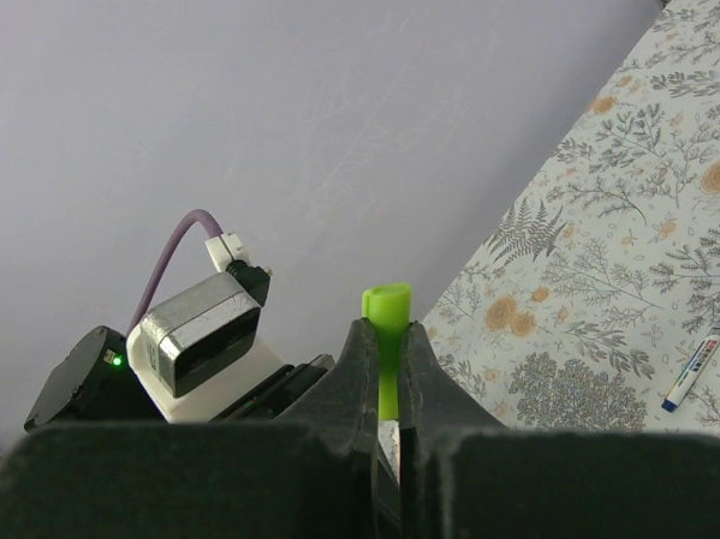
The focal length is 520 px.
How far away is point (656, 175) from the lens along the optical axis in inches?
20.58

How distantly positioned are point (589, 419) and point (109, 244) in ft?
1.817

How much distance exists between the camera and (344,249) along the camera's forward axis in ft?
2.325

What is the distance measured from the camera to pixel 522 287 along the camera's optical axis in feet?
1.962

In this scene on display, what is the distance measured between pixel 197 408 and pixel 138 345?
0.122 feet

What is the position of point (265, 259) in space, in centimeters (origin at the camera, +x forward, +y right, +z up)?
(68.6, -12.2, 1.2)

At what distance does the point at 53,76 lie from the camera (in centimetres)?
55.6

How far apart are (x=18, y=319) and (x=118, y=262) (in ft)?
0.434

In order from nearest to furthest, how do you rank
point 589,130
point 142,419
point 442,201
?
point 142,419
point 589,130
point 442,201

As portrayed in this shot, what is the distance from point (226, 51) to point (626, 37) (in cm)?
53.8

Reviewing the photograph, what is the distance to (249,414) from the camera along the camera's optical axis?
0.226m

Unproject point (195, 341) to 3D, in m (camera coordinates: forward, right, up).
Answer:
(0.203, -0.062, -0.027)

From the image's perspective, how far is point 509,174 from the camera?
2.399 ft

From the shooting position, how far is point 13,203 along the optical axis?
590mm

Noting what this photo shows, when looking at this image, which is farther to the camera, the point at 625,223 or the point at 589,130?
the point at 589,130

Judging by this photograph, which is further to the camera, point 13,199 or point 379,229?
point 379,229

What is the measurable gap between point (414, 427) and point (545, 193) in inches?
24.85

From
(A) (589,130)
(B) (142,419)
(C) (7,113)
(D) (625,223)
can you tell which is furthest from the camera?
(A) (589,130)

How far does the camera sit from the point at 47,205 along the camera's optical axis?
0.600m

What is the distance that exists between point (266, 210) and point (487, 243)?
0.293m

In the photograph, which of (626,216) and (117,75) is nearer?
(626,216)

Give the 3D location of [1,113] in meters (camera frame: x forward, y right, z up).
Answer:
(0.557, -0.367, 0.161)

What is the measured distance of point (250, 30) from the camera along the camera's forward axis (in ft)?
1.918
